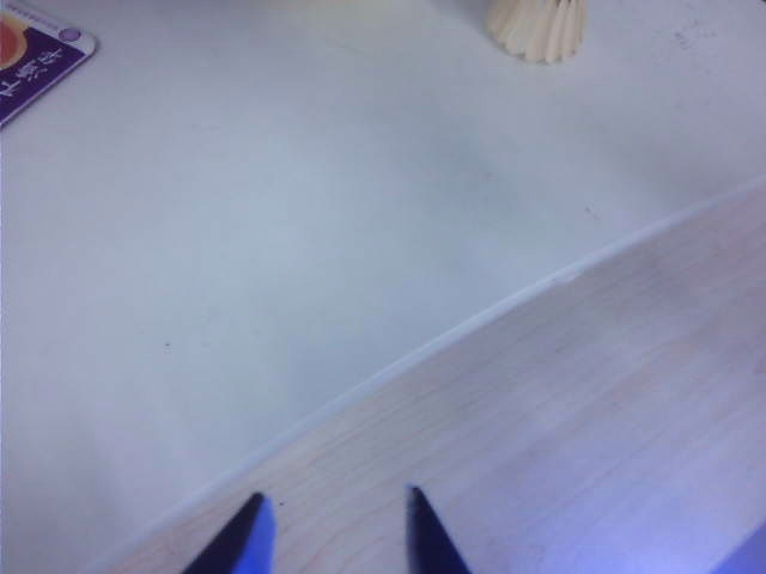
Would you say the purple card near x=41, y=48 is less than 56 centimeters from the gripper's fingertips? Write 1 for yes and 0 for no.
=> 1
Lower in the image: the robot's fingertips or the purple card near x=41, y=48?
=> the robot's fingertips
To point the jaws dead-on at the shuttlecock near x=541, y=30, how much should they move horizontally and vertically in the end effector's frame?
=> 9.4 centimeters right, 5.7 centimeters up
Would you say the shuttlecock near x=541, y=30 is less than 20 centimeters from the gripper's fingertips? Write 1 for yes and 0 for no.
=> 0
